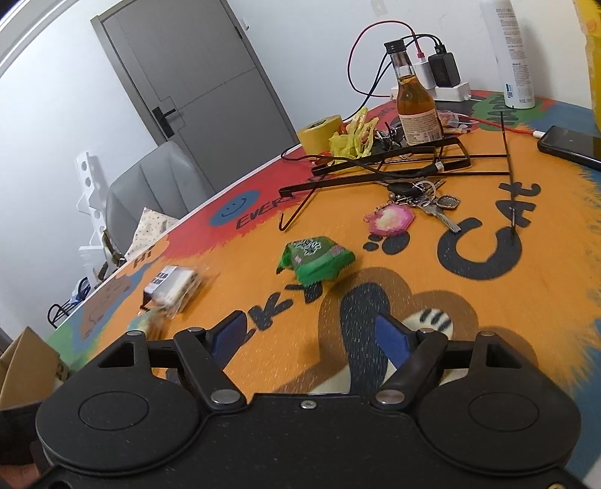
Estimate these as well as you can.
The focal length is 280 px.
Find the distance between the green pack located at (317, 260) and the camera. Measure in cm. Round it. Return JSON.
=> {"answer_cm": 20}
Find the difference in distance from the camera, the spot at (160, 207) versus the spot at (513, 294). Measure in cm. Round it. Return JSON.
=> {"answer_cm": 88}
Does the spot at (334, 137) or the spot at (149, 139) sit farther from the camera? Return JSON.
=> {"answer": "spot at (149, 139)"}
